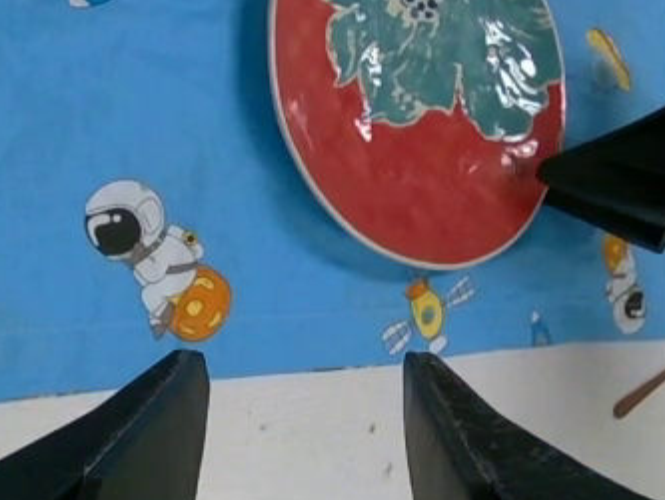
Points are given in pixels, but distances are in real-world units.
The distance separating the spot at x=356, y=13 and the spot at x=662, y=31 is roughly 30.5 cm.
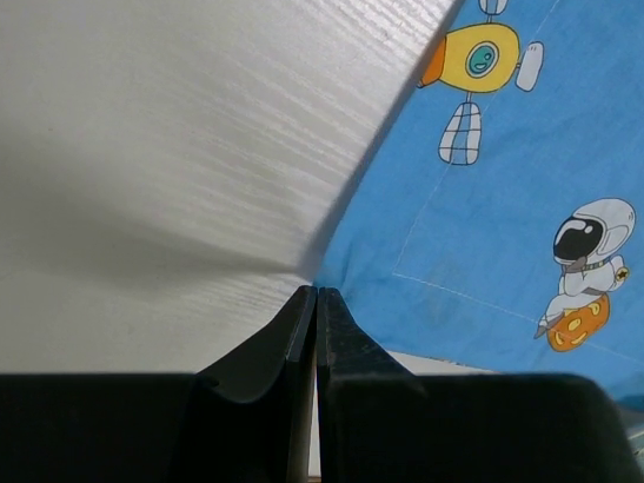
The distance separating the spot at x=247, y=112 and the spot at x=506, y=206 is roughly 10.1 cm.
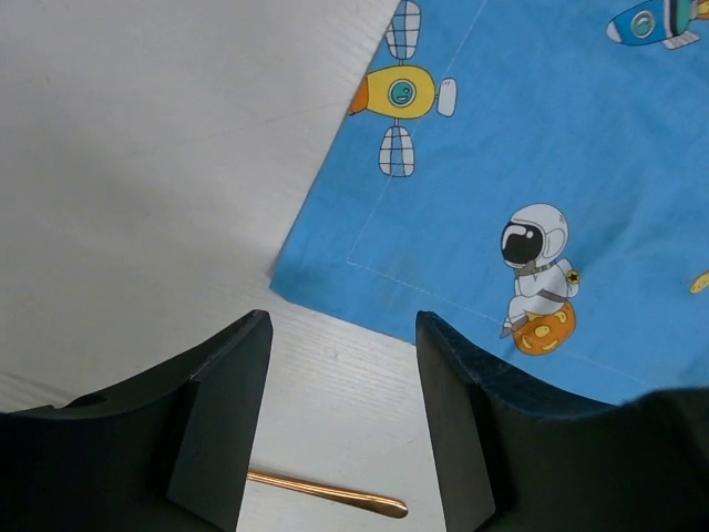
The distance separating the spot at x=213, y=217 and the spot at x=47, y=304 is roughly 7.7 cm.
